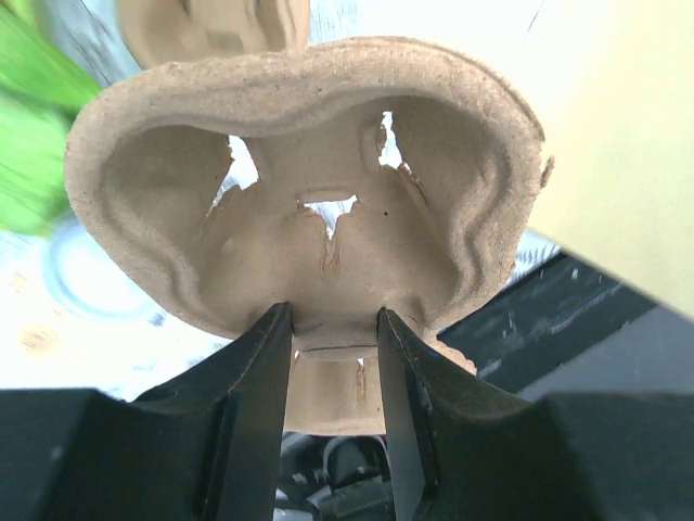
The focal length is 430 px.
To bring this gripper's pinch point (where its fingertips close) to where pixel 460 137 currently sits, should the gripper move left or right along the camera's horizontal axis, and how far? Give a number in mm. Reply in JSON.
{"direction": "right", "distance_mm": 31}

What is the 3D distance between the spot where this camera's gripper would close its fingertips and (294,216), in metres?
0.04

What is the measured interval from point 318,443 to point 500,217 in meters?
0.40

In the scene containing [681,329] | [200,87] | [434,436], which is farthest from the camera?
[681,329]

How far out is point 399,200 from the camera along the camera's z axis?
13.7 centimetres

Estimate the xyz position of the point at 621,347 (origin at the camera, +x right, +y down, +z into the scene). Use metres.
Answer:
(0.311, 0.092, 0.462)

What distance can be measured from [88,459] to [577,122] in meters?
0.41

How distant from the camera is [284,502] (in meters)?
0.47

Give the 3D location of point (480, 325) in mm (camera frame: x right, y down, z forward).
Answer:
(143, 61, 425)

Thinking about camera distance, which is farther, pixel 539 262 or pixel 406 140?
pixel 539 262

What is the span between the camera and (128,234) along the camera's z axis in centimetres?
11.1

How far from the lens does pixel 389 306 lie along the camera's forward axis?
5.65 inches

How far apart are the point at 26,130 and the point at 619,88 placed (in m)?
0.41

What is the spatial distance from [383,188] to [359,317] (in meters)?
0.04

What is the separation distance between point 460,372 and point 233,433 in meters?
0.05

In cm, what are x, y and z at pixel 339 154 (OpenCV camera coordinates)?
(0.0, -3.4, 13.2)

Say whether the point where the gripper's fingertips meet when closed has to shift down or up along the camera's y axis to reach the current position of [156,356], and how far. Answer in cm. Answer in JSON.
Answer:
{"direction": "down", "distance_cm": 6.6}

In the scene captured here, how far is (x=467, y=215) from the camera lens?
112 mm

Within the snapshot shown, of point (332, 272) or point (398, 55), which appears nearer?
point (398, 55)

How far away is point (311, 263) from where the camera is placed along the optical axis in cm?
14.8

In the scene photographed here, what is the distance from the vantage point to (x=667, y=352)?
18.71 inches

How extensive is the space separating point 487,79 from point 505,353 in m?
0.41

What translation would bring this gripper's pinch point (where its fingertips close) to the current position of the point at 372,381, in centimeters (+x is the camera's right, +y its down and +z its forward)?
(1.5, 2.9, 2.3)

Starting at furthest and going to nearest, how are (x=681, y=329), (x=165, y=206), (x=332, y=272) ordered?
1. (x=681, y=329)
2. (x=332, y=272)
3. (x=165, y=206)

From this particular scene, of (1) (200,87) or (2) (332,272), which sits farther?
(2) (332,272)

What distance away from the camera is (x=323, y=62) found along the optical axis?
8.1 centimetres

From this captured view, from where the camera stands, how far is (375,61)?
0.265ft
